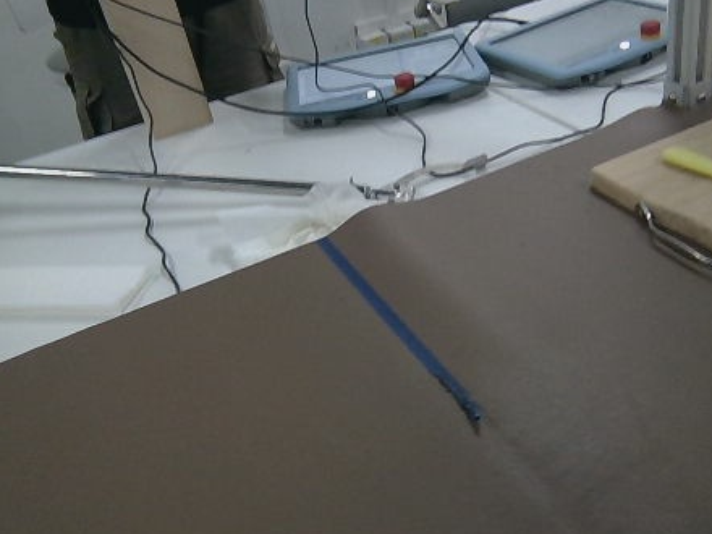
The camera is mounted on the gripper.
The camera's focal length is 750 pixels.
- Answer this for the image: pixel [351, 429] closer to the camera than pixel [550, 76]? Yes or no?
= Yes
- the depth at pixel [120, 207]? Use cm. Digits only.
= 98
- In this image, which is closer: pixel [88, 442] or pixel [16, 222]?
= pixel [88, 442]
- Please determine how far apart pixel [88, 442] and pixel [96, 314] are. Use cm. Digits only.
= 34
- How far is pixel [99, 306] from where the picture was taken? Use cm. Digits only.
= 80
